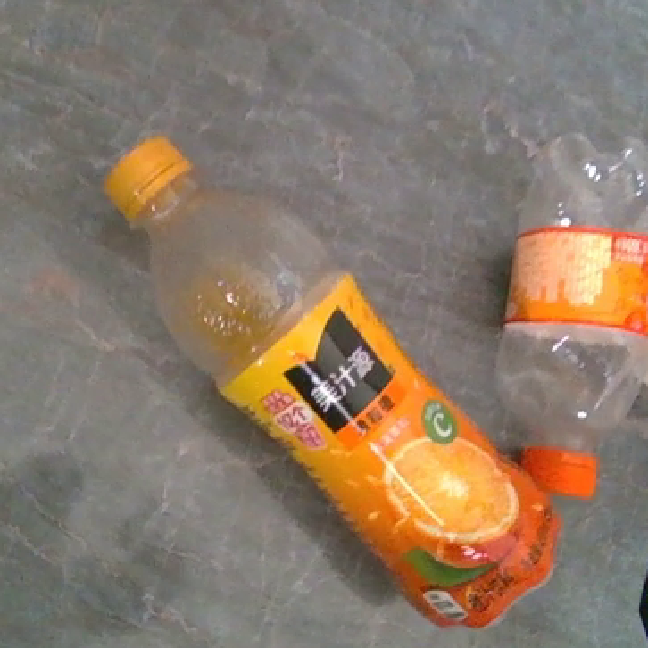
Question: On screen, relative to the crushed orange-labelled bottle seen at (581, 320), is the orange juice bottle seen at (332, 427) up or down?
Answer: Down.

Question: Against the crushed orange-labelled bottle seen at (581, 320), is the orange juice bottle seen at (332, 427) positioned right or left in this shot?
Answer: Left.

